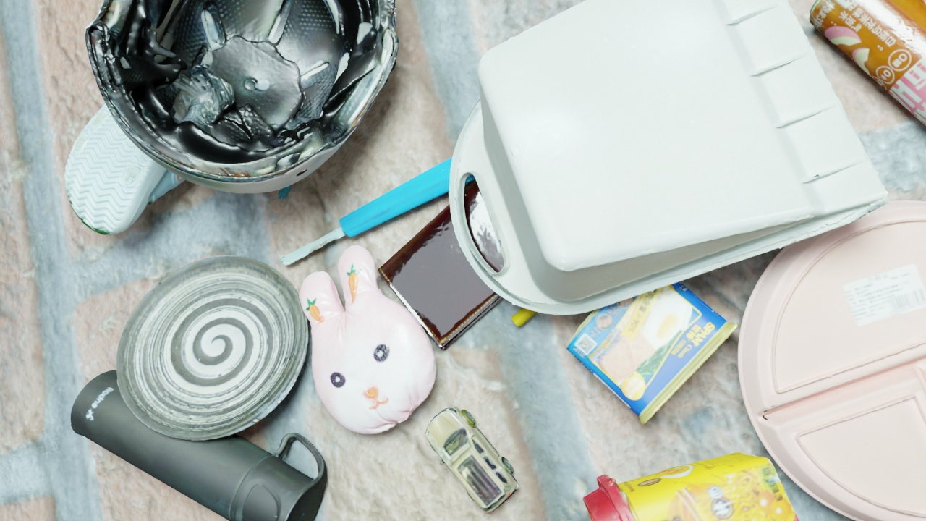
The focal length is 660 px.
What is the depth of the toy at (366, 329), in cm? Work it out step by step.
Opposite edges: (308, 275), (408, 418)
Physical size ~ 15.3 cm
Size in the image = sqrt((408 - 308)**2 + (418 - 275)**2) = 174 px
Depth = focal length * physical size / size in the image = 660 * 15.3 / 174 = 58.0 cm
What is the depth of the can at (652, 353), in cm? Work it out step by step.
Opposite edges: (692, 292), (603, 383)
Physical size ~ 9.8 cm
Size in the image = sqrt((692 - 603)**2 + (383 - 292)**2) = 127 px
Depth = focal length * physical size / size in the image = 660 * 9.8 / 127 = 50.9 cm
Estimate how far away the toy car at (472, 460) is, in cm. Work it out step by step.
Opposite edges: (437, 414), (506, 500)
Physical size ~ 9.1 cm
Size in the image = sqrt((506 - 437)**2 + (500 - 414)**2) = 110 px
Depth = focal length * physical size / size in the image = 660 * 9.1 / 110 = 54.6 cm
